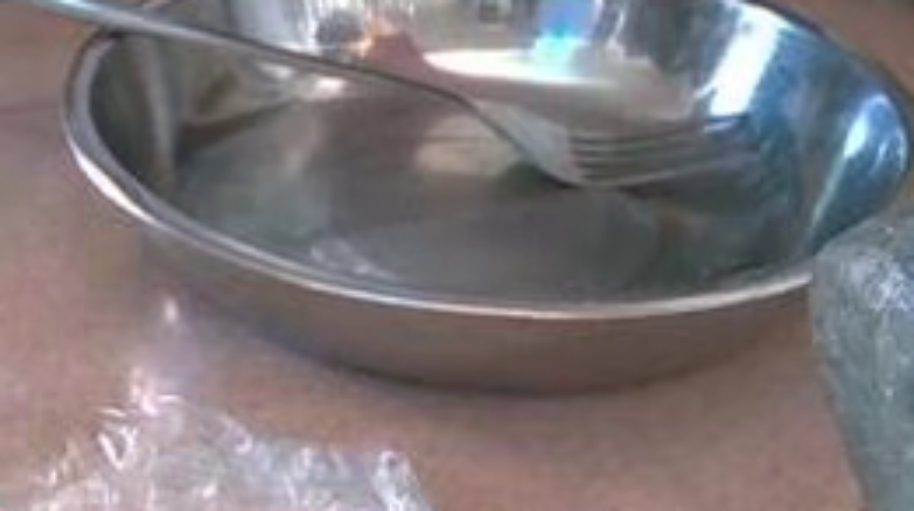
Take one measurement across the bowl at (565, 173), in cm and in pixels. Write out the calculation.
True size ~ 14.9 cm
Edges: (71, 141), (910, 197)
Size in the image = sqrt((910 - 71)**2 + (197 - 141)**2) = 841 px
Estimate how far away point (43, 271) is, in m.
0.28
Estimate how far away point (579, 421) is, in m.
0.23
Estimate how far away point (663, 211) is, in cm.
28.5
